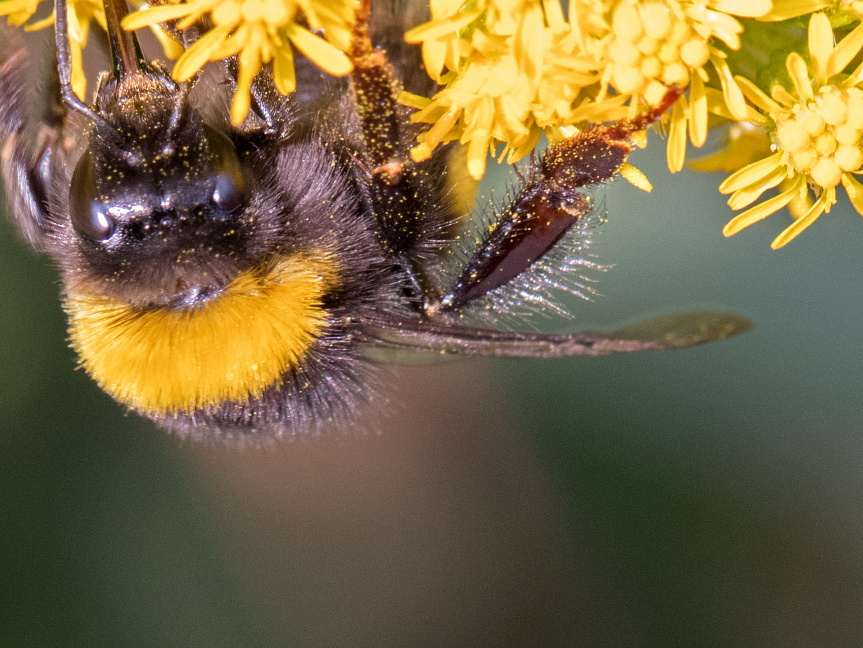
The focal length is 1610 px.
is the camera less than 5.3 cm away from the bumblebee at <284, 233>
Yes.
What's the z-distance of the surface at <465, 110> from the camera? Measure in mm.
It's about 33 mm away.
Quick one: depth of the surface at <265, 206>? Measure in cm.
It's roughly 3 cm from the lens.
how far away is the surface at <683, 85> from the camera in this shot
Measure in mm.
33 mm, roughly.
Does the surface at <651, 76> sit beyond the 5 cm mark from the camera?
No.
